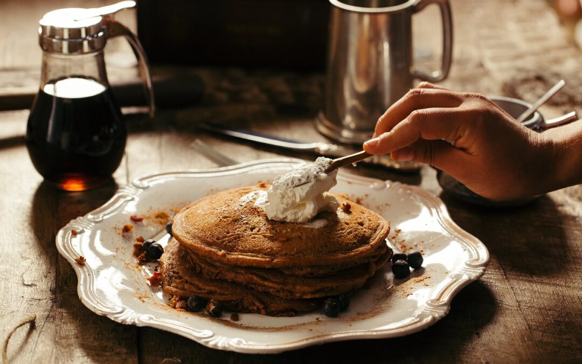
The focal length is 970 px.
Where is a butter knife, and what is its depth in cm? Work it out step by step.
Location: (310, 147)
Opposite edges: (200, 126), (420, 166)
Size in pixels = √((420 − 200)² + (166 − 126)²) = 224 px
Real size ≈ 19.2 cm
Distance = focal length × real size ÷ size in pixels = 970 × 19.2 ÷ 224 = 83.1 cm
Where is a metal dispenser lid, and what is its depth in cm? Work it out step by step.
Location: (71, 31)
Opposite edges: (38, 30), (104, 33)
Size in pixels = √((104 − 38)² + (33 − 30)²) = 66 px
Real size ≈ 4.8 cm
Distance = focal length × real size ÷ size in pixels = 970 × 4.8 ÷ 66 = 70.5 cm
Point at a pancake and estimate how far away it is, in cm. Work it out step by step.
Location: (278, 240)
Opposite edges: (173, 225), (385, 242)
Size in pixels = √((385 − 173)² + (242 − 225)²) = 213 px
Real size ≈ 13.7 cm
Distance = focal length × real size ÷ size in pixels = 970 × 13.7 ÷ 213 = 62.4 cm
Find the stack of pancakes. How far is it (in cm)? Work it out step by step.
Location: (270, 254)
Opposite edges: (161, 256), (390, 253)
Size in pixels = √((390 − 161)² + (256 − 253)²) = 229 px
Real size ≈ 14.6 cm
Distance = focal length × real size ÷ size in pixels = 970 × 14.6 ÷ 229 = 61.8 cm
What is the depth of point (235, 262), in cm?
60.9
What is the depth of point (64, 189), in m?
0.763
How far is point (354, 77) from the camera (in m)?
0.845
